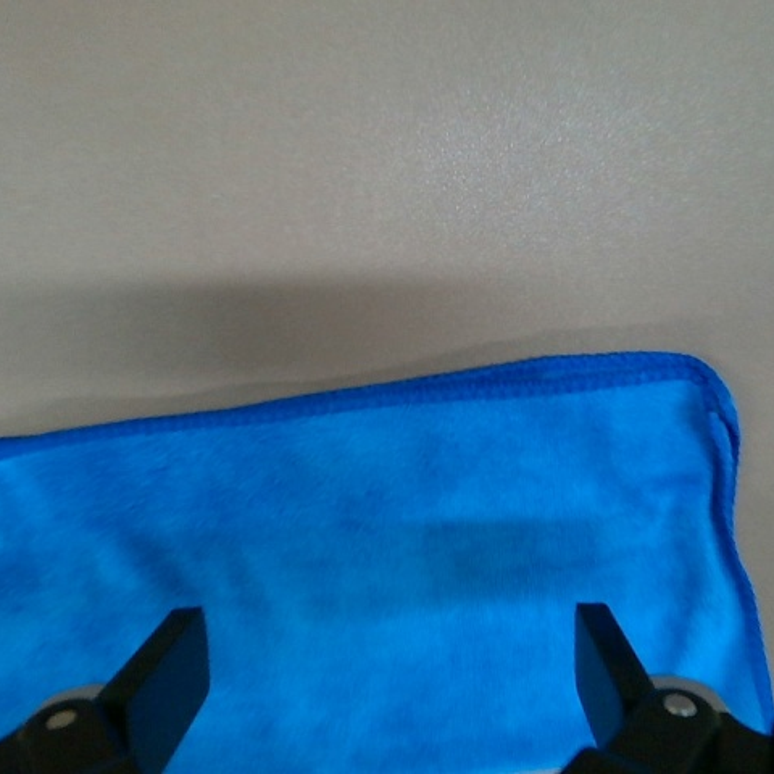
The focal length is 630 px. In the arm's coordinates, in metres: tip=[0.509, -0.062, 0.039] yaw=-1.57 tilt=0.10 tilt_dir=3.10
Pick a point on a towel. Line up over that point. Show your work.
Towel: pixel (387, 547)
Where the gripper would land: (399, 545)
Error right in the image ≈ -0.003 m
Error up in the image ≈ -0.001 m
Image right, in the arm's axes = (cos(yaw), sin(yaw)) = (cos(-1.57), sin(-1.57)) = (0.001, -1.000)
Image up, in the arm's axes = (-sin(yaw), cos(yaw)) = (1.000, 0.001)
Move = error right × image right + error up × image up = -0.003 × (0.001, -1.000) + (-0.001) × (1.000, 0.001) = (-0.001, 0.003) m
Goal = tip + move = (0.509, -0.062) + (-0.001, 0.003) = (0.508, -0.059) m
Distance to move = √((-0.001)² + 0.003²) = 0.003 m
Lined up already (within 0.02 m)? 0.003 < 0.02, so yes
